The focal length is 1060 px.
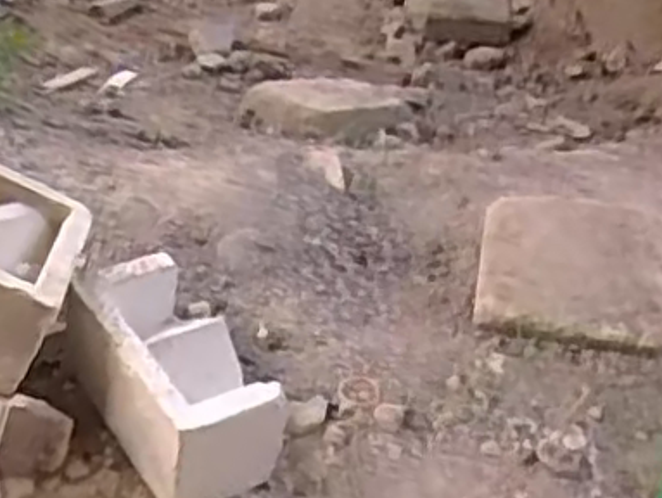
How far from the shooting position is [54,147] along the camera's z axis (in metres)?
1.225

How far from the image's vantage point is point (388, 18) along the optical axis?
2.067 meters

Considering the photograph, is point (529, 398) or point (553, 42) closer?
point (529, 398)

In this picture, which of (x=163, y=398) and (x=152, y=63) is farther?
(x=152, y=63)

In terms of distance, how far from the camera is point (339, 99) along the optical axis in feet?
5.265

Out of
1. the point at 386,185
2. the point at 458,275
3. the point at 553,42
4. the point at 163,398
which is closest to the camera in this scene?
the point at 163,398

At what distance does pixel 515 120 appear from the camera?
1.761 meters

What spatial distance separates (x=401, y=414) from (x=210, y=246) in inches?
10.91

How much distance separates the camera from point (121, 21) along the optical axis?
194.6cm

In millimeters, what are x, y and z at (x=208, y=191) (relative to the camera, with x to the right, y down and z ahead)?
(-134, -63, 1155)

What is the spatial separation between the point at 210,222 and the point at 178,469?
357 millimetres

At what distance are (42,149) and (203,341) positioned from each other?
0.443m

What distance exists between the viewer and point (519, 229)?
42.43 inches

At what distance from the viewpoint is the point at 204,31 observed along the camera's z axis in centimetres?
191.4

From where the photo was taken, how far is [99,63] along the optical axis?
1802 mm

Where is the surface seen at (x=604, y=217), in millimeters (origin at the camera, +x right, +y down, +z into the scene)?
(275, -33, 1092)

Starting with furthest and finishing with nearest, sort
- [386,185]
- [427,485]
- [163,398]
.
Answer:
[386,185]
[427,485]
[163,398]

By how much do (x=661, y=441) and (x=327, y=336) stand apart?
0.305 m

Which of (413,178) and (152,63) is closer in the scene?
(413,178)

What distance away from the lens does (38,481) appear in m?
0.839

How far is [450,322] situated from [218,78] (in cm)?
92.2

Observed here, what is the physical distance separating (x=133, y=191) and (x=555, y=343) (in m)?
0.466

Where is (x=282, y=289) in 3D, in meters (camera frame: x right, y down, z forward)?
(-0.048, 0.040, 1.056)
